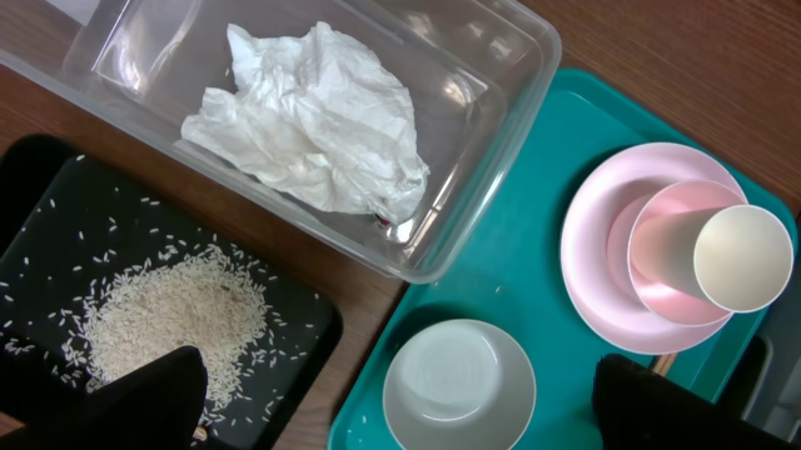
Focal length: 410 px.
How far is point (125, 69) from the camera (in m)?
0.321
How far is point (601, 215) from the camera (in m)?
0.364
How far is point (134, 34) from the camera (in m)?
0.319
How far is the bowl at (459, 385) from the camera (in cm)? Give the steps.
Real size ≈ 12.6 cm
Opposite edges: (384, 385), (535, 385)
Size in the image = 535 - 384 = 151 px
Distance from the camera = focal length * real size / size in the image = 410 * 12.6 / 151 = 34.2 cm
